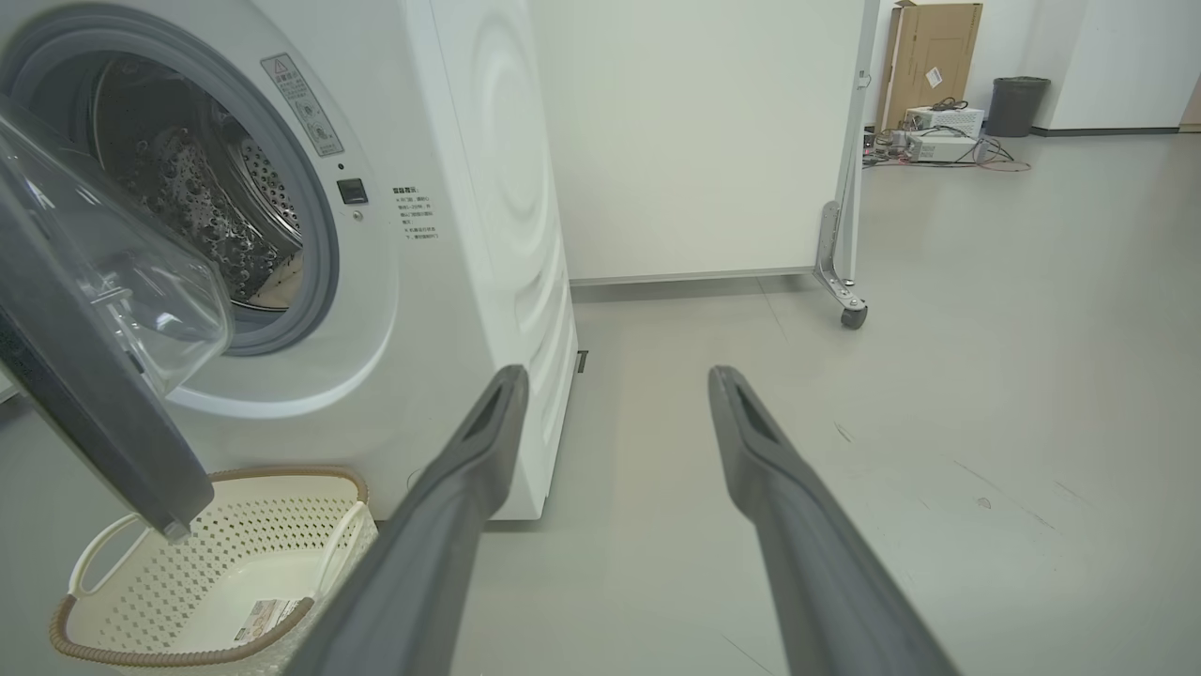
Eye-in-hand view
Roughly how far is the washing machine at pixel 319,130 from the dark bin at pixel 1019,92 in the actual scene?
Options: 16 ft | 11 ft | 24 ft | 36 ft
11 ft

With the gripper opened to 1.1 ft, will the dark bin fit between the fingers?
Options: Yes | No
Yes

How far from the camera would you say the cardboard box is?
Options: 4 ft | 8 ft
8 ft

